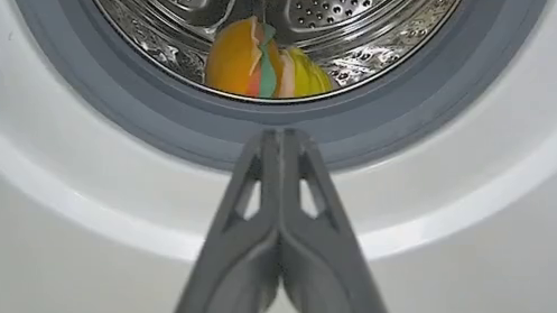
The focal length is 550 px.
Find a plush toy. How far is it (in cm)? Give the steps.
Pixel: (254, 67)
Edge pixels: (212, 50), (321, 68)
Span in pixels = √((321 − 212)² + (68 − 50)²) = 110 px
Real span ≈ 11.6 cm
Distance from the camera = focal length × real span ÷ span in pixels = 550 × 11.6 ÷ 110 = 58.0 cm
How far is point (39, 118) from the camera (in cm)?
39.3
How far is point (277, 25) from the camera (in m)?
0.79
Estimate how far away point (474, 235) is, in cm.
43.2
